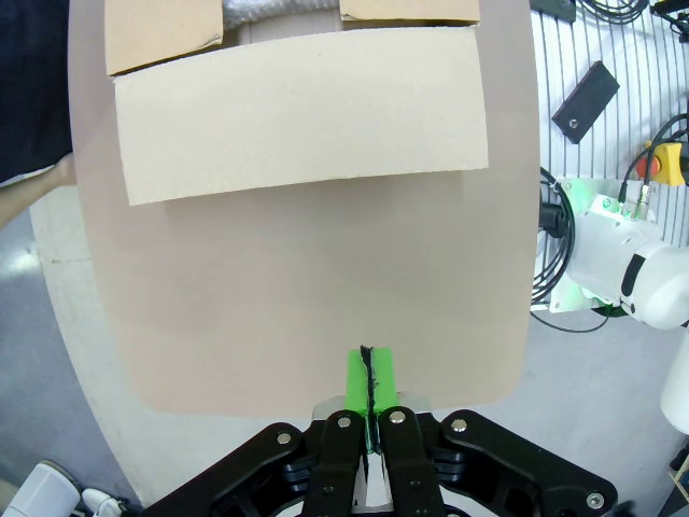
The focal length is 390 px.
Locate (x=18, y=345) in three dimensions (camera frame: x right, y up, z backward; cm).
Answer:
(-177.9, -45.6, -158.1)

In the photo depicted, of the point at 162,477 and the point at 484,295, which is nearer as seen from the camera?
the point at 484,295

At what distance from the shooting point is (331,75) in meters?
0.302

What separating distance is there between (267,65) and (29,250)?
70.52 inches

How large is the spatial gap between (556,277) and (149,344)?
0.638 m

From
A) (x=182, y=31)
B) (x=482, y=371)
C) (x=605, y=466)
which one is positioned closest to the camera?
(x=182, y=31)

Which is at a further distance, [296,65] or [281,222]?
[281,222]

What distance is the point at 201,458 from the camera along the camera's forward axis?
5.634 feet

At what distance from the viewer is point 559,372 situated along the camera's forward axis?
4.814 feet

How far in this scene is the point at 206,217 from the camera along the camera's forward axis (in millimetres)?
451

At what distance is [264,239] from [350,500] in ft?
1.320

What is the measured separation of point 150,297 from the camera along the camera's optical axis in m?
0.486

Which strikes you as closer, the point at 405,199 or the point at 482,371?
the point at 405,199

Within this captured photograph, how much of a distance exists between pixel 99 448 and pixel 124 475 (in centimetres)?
22.7

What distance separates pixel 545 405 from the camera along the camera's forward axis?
5.020 feet

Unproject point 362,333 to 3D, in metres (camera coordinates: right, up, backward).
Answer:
(0.026, -0.091, -0.495)

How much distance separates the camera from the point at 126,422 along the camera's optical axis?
5.503 feet

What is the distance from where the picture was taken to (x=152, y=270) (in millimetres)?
474

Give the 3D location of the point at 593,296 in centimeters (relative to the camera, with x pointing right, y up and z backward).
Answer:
(45.5, -6.2, -60.1)

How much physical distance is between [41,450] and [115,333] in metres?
2.455

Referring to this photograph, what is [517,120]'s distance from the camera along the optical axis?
0.407 m

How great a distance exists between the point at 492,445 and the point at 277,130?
0.292 metres

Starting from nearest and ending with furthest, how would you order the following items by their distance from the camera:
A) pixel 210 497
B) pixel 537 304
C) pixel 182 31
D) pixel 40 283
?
1. pixel 210 497
2. pixel 182 31
3. pixel 537 304
4. pixel 40 283
